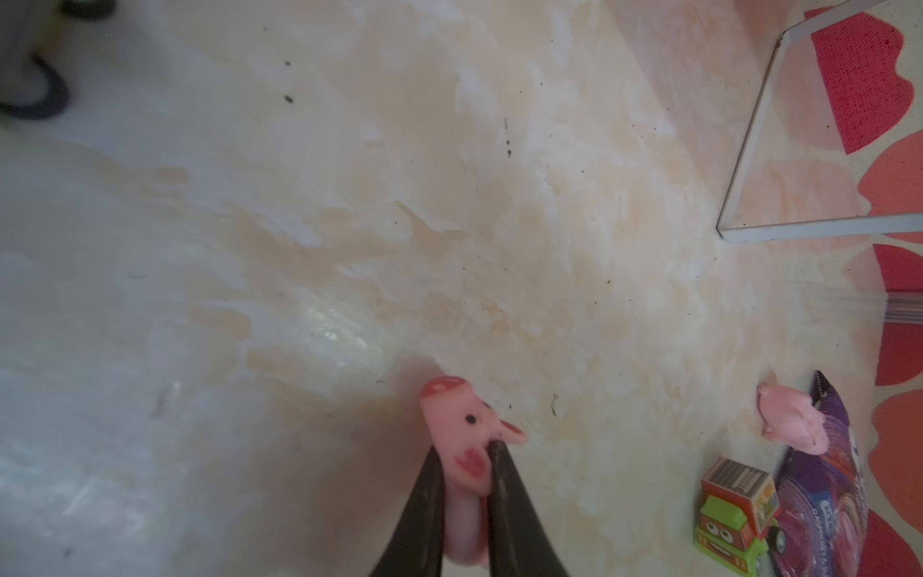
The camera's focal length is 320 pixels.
The small pink pig at column 462, row 424: offset from the fingertips, in the hand frame? (in centimetres) No need to be exact.
0cm right, 1cm up and 0cm forward
